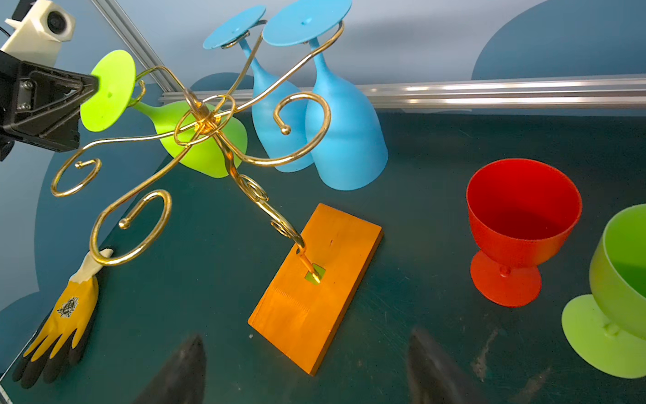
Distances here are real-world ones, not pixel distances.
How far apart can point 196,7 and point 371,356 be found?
697 millimetres

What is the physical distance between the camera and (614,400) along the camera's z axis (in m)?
0.338

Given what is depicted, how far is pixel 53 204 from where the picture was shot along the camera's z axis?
684 mm

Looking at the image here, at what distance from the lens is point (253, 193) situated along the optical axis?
342 millimetres

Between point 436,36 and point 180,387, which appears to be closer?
point 180,387

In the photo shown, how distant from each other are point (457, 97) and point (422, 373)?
514 millimetres

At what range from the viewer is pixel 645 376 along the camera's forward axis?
0.341m

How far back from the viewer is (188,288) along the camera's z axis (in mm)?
566

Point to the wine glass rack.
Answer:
(315, 287)

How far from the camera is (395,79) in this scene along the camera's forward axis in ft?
1.916

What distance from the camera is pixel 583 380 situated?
0.351 metres

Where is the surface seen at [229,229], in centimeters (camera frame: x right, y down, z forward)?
(-19.1, 5.0, 61.5)

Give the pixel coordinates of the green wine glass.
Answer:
(204, 151)

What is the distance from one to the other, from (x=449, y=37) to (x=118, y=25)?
0.783m

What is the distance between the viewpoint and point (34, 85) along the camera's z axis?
0.256 meters

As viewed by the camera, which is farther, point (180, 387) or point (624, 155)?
point (624, 155)

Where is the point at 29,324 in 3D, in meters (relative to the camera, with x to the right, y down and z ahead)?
(-0.688, 0.265, 0.686)

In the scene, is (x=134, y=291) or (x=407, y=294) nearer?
(x=407, y=294)

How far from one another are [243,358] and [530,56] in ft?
1.959
